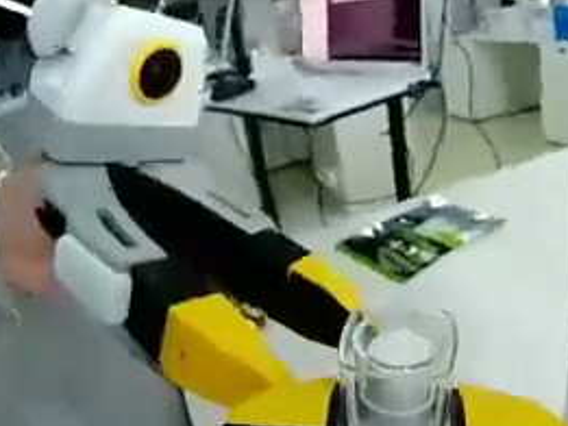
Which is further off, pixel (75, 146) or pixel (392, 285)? Pixel (392, 285) is farther.
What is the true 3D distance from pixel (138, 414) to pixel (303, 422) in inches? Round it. About 11 in.
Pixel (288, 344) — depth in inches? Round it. Around 15 in.
